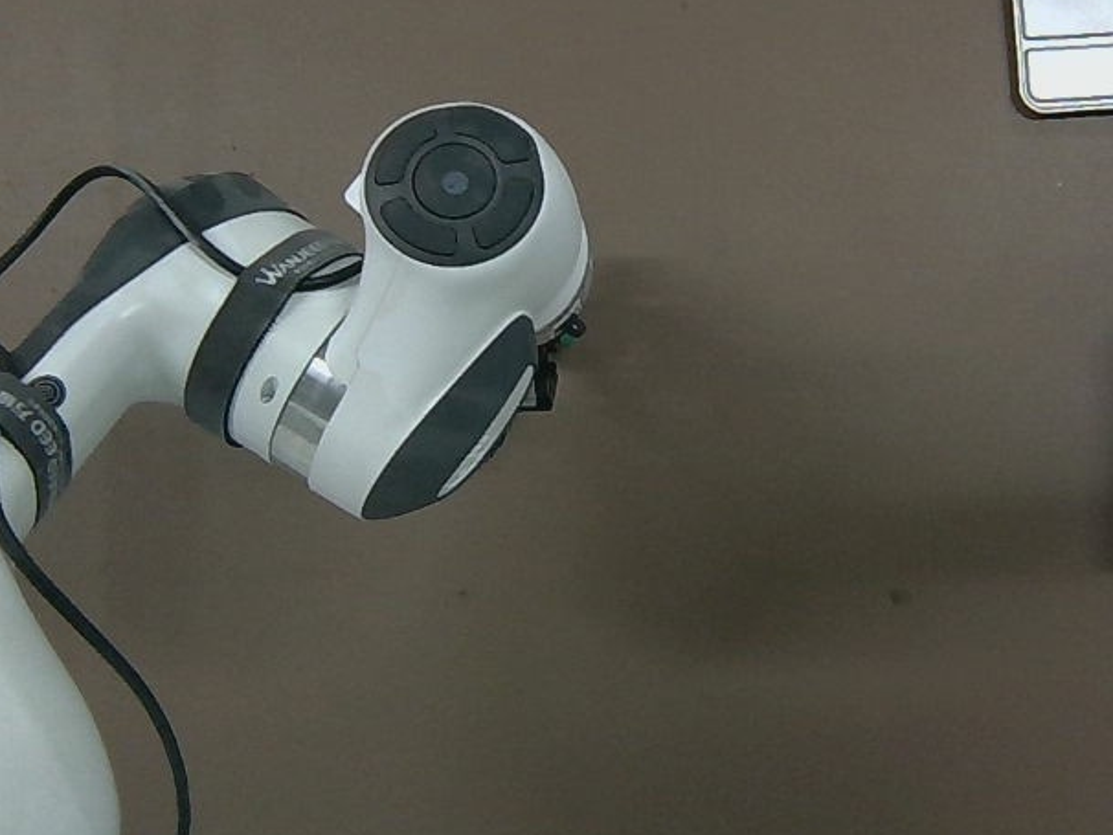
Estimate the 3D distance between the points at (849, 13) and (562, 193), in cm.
43.1
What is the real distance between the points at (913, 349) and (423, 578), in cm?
36.3
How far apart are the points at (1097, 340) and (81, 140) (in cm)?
70.1
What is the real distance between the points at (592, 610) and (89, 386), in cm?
43.1
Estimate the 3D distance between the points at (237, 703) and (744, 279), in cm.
43.8
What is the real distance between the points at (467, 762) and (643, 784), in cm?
11.6
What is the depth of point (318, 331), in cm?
50.2
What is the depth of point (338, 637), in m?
0.837
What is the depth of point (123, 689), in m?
0.833
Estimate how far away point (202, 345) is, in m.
0.501
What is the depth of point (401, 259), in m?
0.476
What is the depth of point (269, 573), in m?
0.840
